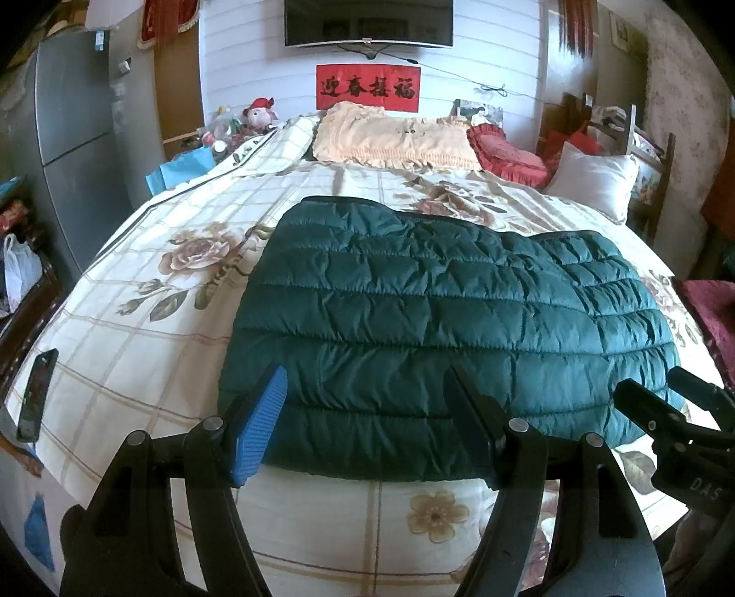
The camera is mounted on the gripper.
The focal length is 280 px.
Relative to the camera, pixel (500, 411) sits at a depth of 3 inches.
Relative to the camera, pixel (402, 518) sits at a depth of 6 inches.
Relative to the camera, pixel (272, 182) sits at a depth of 27 inches.
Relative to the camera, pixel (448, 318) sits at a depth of 7 inches.
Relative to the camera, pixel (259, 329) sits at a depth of 7 inches.
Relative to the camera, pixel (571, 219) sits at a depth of 22 inches.
